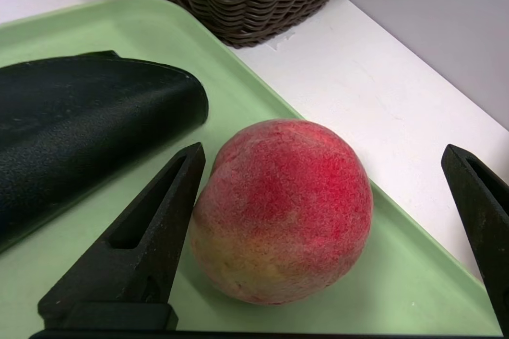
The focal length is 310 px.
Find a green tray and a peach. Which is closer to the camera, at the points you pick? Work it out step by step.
Green tray: at (407, 292), depth ≈ 16.8 cm
Peach: at (279, 230), depth ≈ 9.6 cm
Compare the depths: 9.6 < 16.8
Answer: peach
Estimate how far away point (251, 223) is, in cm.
9.4
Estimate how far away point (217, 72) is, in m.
0.20
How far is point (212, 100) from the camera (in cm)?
19.2
